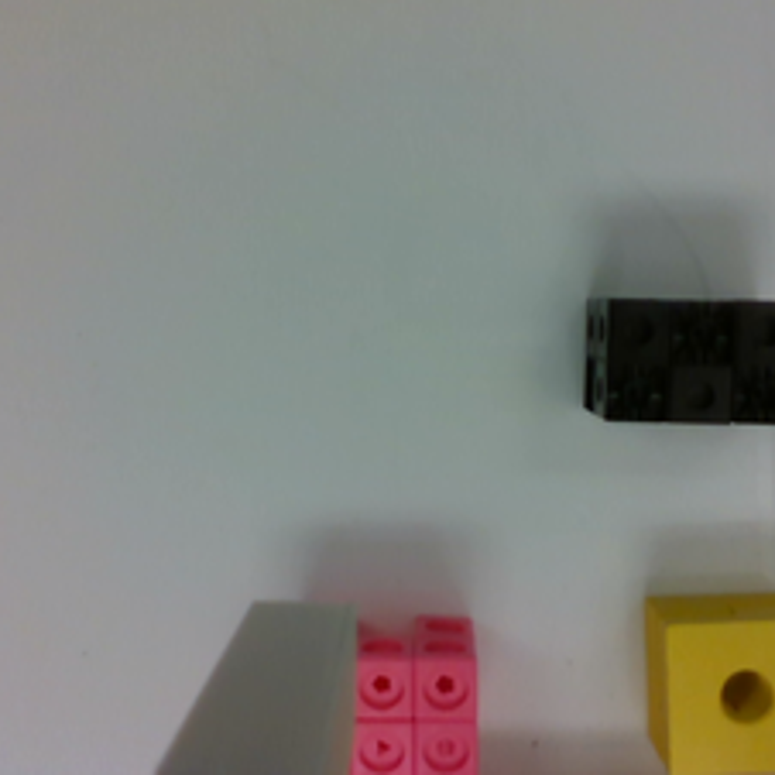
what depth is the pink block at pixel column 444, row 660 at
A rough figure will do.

~0.32 meters

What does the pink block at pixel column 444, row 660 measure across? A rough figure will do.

~0.02 meters

